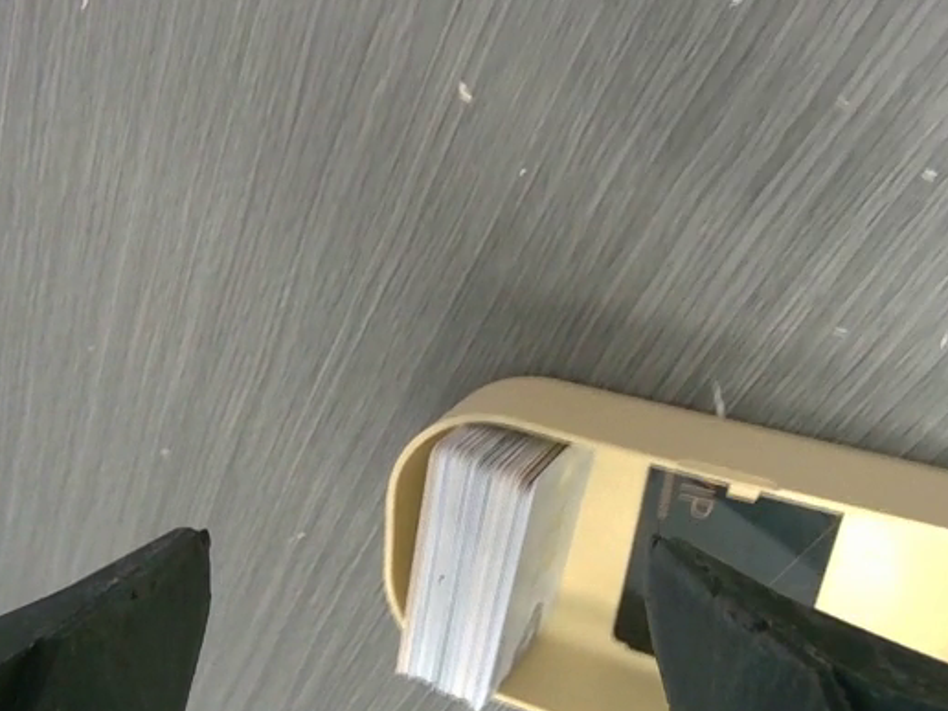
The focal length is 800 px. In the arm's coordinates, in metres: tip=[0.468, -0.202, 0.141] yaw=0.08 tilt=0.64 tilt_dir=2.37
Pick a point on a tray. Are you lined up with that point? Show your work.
Tray: pixel (800, 478)
Going straight down, the gripper lands at: (599, 363)
Gap right in the picture ≈ 0.062 m
Gap up in the picture ≈ -0.011 m
Picture right, in the arm's axes = (cos(yaw), sin(yaw)) = (cos(0.08), sin(0.08)) = (0.997, 0.080)
Picture up, in the arm's axes = (-sin(yaw), cos(yaw)) = (-0.080, 0.997)
Move = gap right × picture right + gap up × picture up = 0.062 × (0.997, 0.080) + (-0.011) × (-0.080, 0.997) = (0.063, -0.006) m
Target = tip + move = (0.468, -0.202) + (0.063, -0.006) = (0.531, -0.208) m
Distance to move = √(0.063² + (-0.006)²) = 0.063 m
Lined up (within 0.02 m)? 0.063 ≥ 0.02, so no
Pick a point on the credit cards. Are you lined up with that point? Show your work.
Credit cards: pixel (478, 566)
Going straight down, the gripper lands at: (599, 363)
Gap right in the picture ≈ -0.015 m
Gap up in the picture ≈ -0.045 m
Picture right, in the arm's axes = (cos(yaw), sin(yaw)) = (cos(0.08), sin(0.08)) = (0.997, 0.080)
Picture up, in the arm's axes = (-sin(yaw), cos(yaw)) = (-0.080, 0.997)
Move = gap right × picture right + gap up × picture up = -0.015 × (0.997, 0.080) + (-0.045) × (-0.080, 0.997) = (-0.011, -0.046) m
Target = tip + move = (0.468, -0.202) + (-0.011, -0.046) = (0.457, -0.248) m
Distance to move = √((-0.011)² + (-0.046)²) = 0.047 m
Lined up (within 0.02 m)? 0.047 ≥ 0.02, so no
